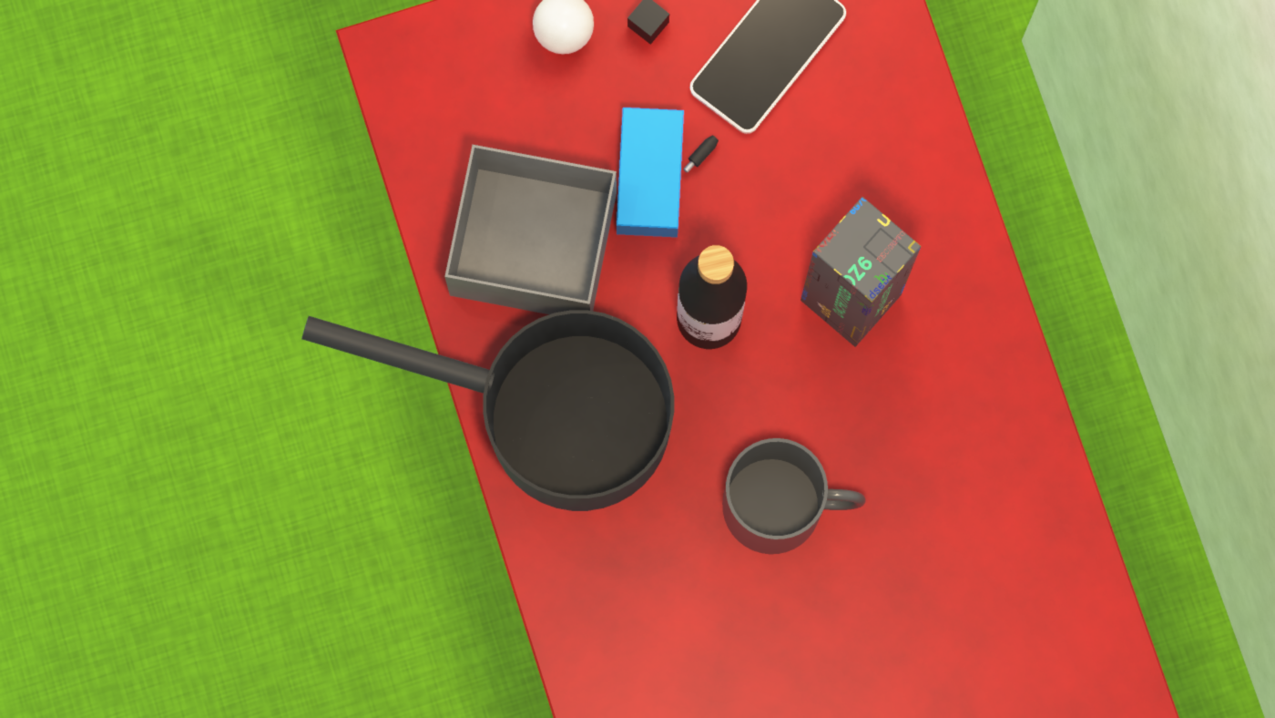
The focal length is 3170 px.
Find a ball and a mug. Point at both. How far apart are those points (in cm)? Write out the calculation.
Ball: at (563, 25), depth ~ 291.0 cm
Mug: at (779, 496), depth ~ 288.0 cm
Difference in the image plane ~ 47.4 cm
Depth difference = 291.0 - 288.0 = 3.0 cm
Straight-line distance = sqrt(difference in the image plane**2 + depth difference**2) = sqrt(47.4**2 + 3.0**2) = 47.5 cm
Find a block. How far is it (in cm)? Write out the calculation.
Pixel: (649, 172)
Edge pixels: (646, 235), (653, 108)
Apparent size = sqrt((653 - 646)**2 + (235 - 108)**2) = 127 px
Actual size ~ 11.9 cm
Distance = focal length * actual size / apparent size = 3170 * 11.9 / 127 = 297.0 cm
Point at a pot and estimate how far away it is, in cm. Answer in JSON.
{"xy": [554, 402], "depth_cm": 289.6}
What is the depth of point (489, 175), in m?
2.937
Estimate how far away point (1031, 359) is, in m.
2.909
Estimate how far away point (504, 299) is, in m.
2.885
